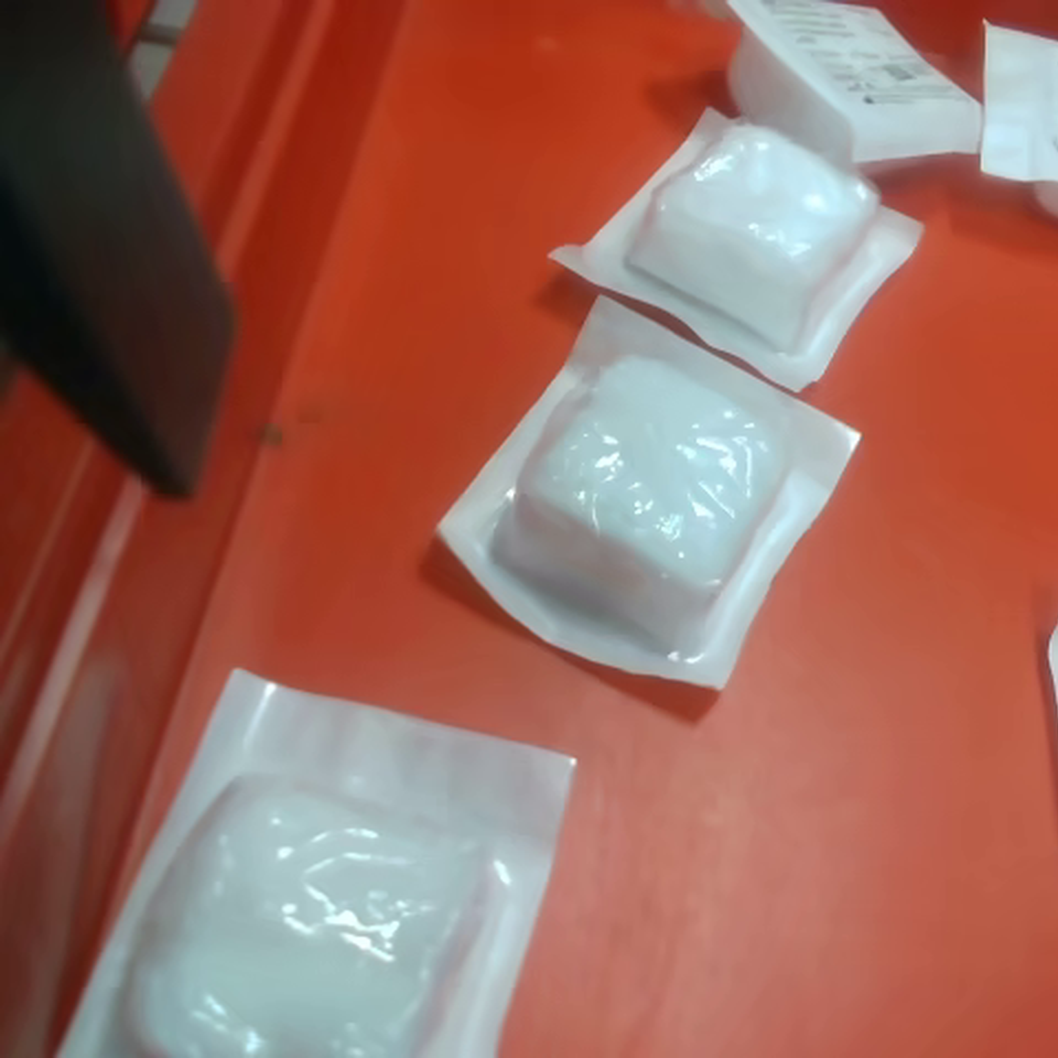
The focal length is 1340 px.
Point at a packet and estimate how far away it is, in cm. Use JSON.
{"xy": [633, 519], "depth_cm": 27.5}
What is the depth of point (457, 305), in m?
0.333
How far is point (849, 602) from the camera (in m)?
0.307
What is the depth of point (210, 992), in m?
0.212
